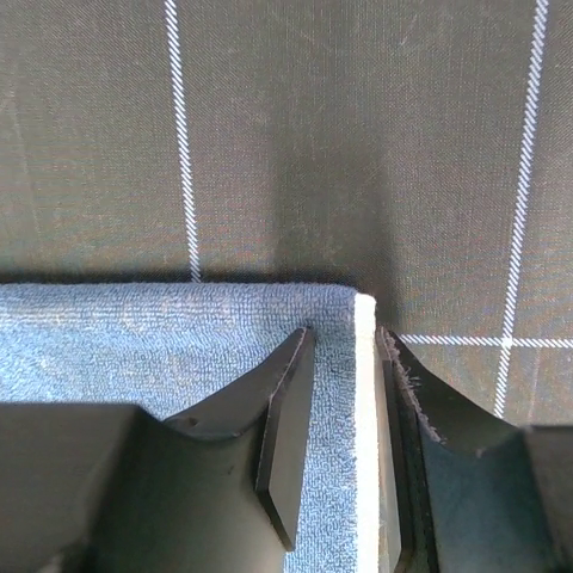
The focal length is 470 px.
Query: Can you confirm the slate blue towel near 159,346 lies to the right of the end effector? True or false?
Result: false
